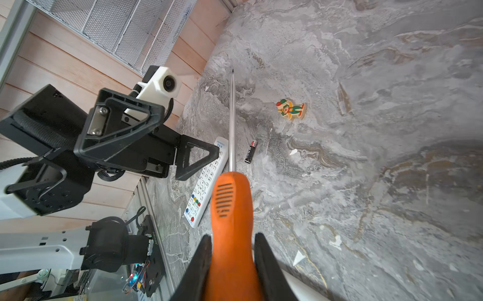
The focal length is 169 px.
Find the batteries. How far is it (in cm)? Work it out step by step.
Pixel: (249, 155)
Endpoints: (247, 162), (255, 140)
Size in the image = √((255 - 247)² + (162 - 140)²) = 23 px
Actual size ≈ 4.1 cm
Distance = focal length × actual size / size in the image = 169 × 4.1 / 23 = 30.1 cm
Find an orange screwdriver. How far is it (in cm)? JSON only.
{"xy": [229, 203], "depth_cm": 7.9}
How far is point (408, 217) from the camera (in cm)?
15.6
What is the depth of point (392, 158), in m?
0.18
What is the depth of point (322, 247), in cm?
19.3
